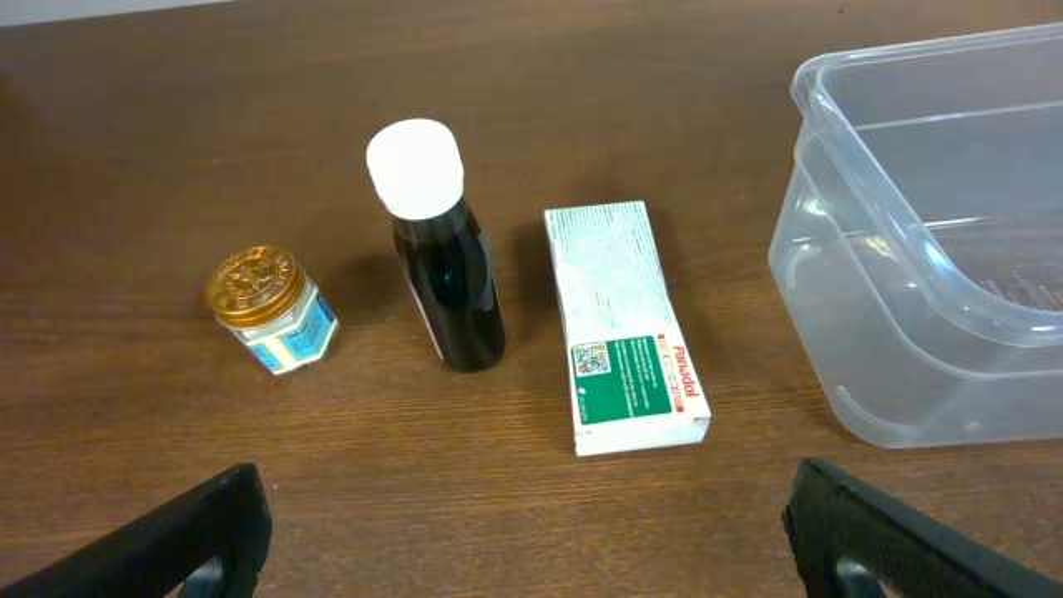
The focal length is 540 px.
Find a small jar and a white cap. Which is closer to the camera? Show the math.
Small jar: pixel (263, 298), depth ≈ 22.4 cm
White cap: pixel (411, 151), depth ≈ 17.5 cm
Compare the depths: 17.5 < 22.4
Answer: white cap
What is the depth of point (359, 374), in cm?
25.6
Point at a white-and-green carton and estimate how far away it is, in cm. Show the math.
Pixel: (640, 406)
Endpoints: (565, 334), (674, 319)
Apparent span = √((674 − 565)² + (334 − 319)²) = 110 px
True span ≈ 4.5 cm
Depth = focal length × true span / apparent span = 540 × 4.5 / 110 = 22.1 cm
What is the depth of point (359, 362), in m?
0.26
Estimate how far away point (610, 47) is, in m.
0.42
